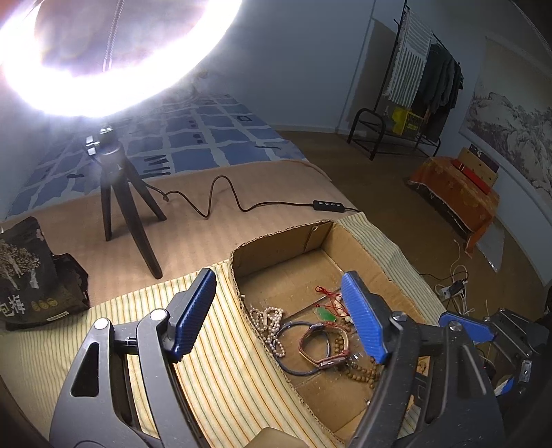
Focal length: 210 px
Operator: Where along the depth axis is the black tripod near column 121, row 203, counting from the camera?
Robot: 20.4cm
Operator: Where along the depth axis is the brown-strap watch near column 323, row 348, counting from the camera?
Robot: 21.8cm
Operator: Where along the depth axis is the clothes rack near column 414, row 103, counting from the camera?
Robot: 164.9cm
Operator: Where along the depth axis is the open cardboard box near column 276, row 252, counting from the camera?
Robot: 28.3cm
Operator: Where along the depth axis is the surface at column 159, row 270, counting from the camera?
Robot: 26.0cm
Operator: Where along the depth axis is the surface at column 232, row 82, counting from the camera?
Robot: 127.2cm
